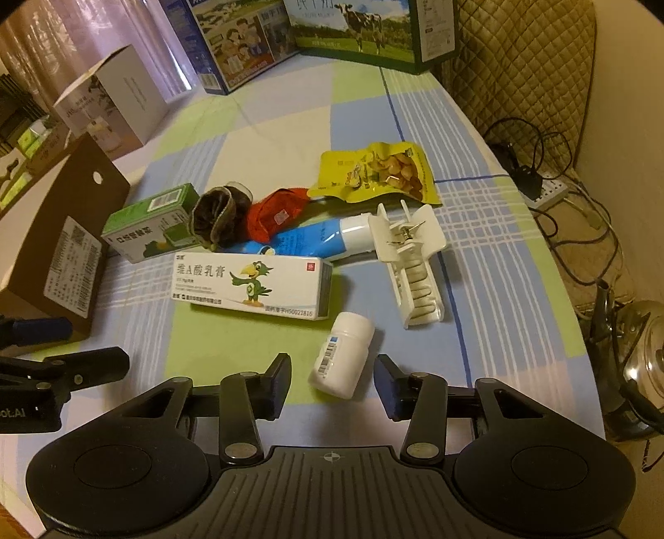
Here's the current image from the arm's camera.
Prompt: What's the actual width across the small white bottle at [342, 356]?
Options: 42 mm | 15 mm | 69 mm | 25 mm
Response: 25 mm

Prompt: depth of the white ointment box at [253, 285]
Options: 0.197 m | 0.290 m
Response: 0.197 m

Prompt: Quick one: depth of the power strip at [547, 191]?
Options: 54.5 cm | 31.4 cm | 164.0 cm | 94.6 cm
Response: 54.5 cm

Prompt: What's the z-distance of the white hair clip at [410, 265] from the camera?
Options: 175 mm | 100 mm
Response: 175 mm

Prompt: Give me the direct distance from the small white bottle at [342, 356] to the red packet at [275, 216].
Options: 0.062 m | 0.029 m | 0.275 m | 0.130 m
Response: 0.130 m

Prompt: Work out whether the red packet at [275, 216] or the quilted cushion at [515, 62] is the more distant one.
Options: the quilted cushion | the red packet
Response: the quilted cushion

